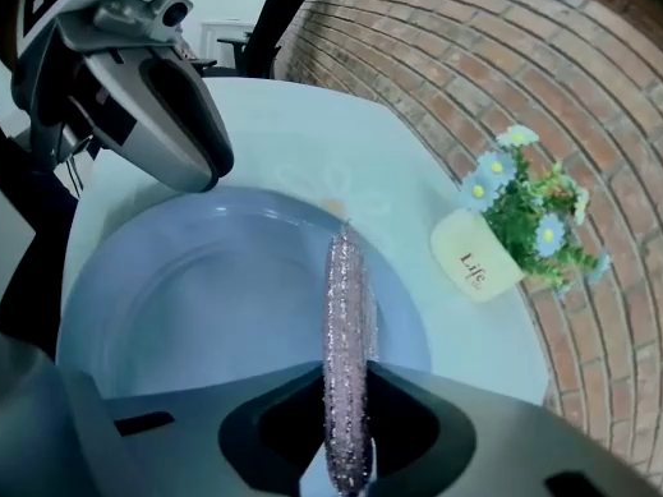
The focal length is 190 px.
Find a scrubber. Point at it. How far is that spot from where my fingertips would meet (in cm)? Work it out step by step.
Where the fingertips would meet: pixel (339, 360), depth ≈ 10.7 cm
Scrubber: pixel (346, 344), depth ≈ 9.0 cm
Forward = object depth - fingertip depth = 9.0 - 10.7 = -1.7 cm
Right of the fingertips ≈ 0.5 cm
Down from the fingertips ≈ -1.7 cm
Straight-line distance = sqrt(forward^2 + right^2 + down^2) = sqrt((-1.7)^2 + 0.5^2 + (-1.7)^2) = 2.5 cm
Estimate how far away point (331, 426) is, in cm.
6.8
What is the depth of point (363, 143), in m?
0.29
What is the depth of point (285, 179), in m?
0.19
